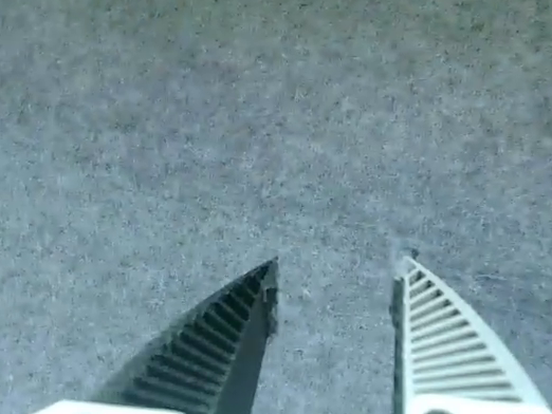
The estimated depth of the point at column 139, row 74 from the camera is 323 millimetres.
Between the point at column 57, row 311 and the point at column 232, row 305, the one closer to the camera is the point at column 232, row 305.
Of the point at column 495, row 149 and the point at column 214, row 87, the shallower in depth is the point at column 495, row 149.
